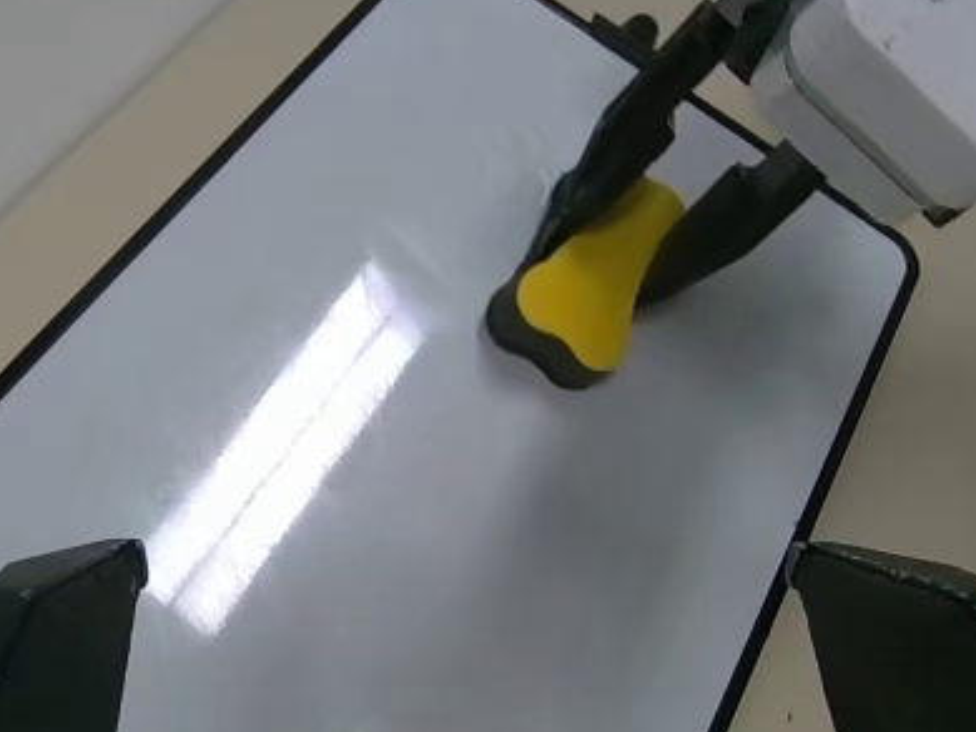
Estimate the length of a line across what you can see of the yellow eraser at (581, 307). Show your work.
Actual span ≈ 5.7 cm
Endpoints: (526, 357), (679, 221)
Span in the image = sqrt((679 - 526)^2 + (357 - 221)^2) = 205 px
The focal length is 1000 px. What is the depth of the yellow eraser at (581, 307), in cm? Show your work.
Depth = focal length * actual span / span in the image = 1000 * 5.7 / 205 = 27.8 cm
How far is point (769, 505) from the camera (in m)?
0.274
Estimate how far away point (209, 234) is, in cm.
29.0
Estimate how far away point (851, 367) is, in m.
0.296
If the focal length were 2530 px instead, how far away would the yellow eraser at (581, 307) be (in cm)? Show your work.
Depth = focal length * actual span / span in the image = 2530 * 5.7 / 205 = 70.3 cm
